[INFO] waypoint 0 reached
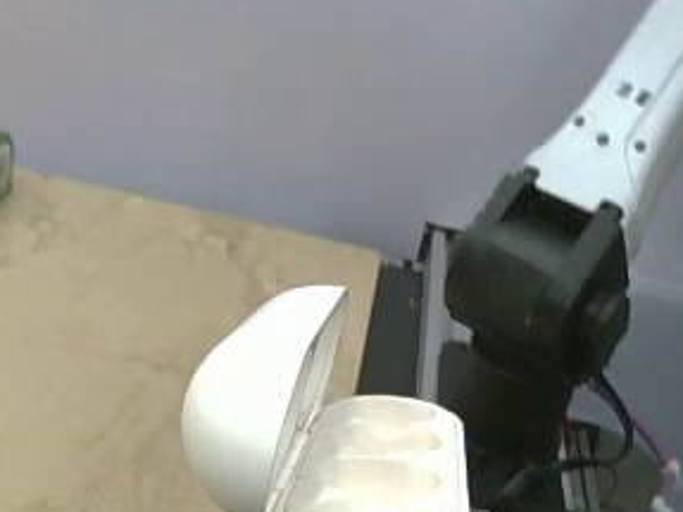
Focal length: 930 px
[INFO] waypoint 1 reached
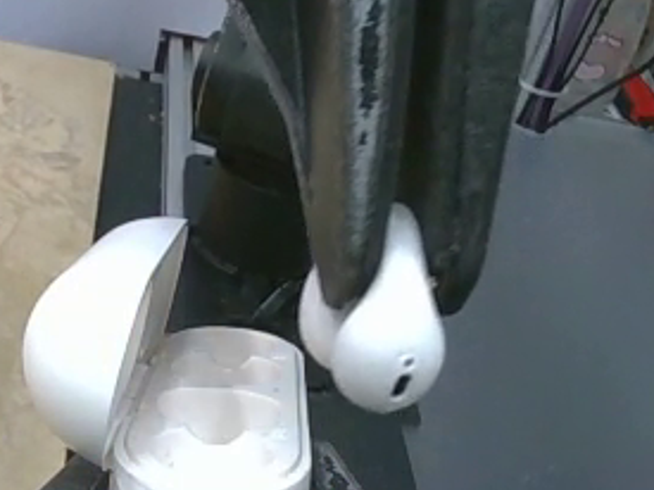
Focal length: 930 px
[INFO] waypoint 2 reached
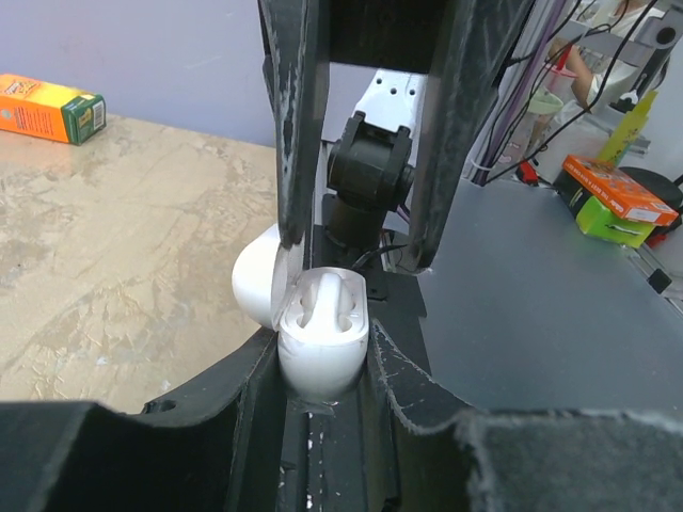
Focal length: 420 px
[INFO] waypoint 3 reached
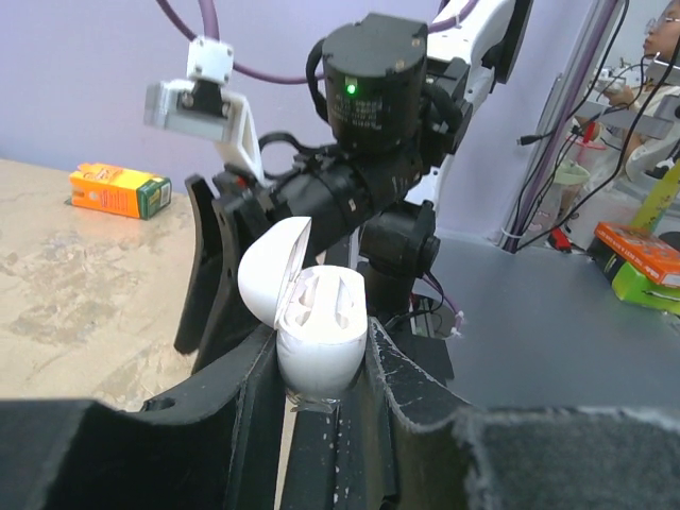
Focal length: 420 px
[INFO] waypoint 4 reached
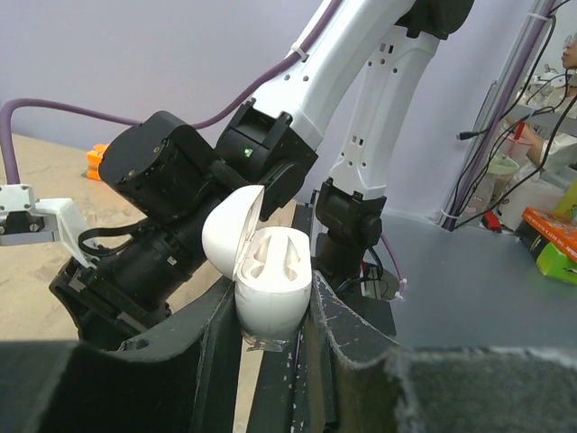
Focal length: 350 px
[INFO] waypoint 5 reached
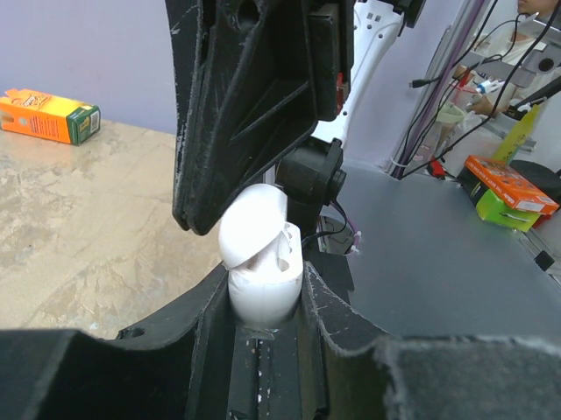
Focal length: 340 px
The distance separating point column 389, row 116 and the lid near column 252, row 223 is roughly 67.7 centimetres.
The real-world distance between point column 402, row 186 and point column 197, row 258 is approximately 48.9 centimetres.
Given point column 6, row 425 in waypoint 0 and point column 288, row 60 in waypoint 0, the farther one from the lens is point column 288, row 60 in waypoint 0.
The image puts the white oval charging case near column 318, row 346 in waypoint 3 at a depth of 10.1 centimetres.
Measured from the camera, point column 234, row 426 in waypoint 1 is 11.4 centimetres away.
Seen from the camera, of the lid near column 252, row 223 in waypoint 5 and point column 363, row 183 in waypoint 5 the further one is point column 363, row 183 in waypoint 5.
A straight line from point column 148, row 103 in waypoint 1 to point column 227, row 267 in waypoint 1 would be 21.6 centimetres long.
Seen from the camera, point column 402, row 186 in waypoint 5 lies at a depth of 73.6 centimetres.
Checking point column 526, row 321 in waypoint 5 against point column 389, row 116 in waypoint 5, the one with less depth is point column 526, row 321 in waypoint 5.
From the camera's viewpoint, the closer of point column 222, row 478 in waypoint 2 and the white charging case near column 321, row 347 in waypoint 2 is point column 222, row 478 in waypoint 2.
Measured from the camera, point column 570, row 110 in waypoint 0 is 71.8 centimetres away.
